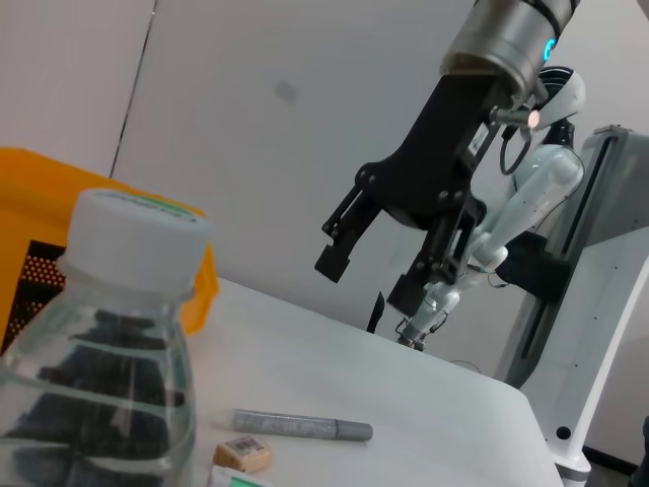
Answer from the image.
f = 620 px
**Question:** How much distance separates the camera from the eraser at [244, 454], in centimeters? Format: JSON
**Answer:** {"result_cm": 38}

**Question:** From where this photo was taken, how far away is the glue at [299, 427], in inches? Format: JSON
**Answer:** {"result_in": 17}

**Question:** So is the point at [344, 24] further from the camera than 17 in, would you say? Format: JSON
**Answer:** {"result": true}

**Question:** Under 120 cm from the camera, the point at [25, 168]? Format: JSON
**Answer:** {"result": true}

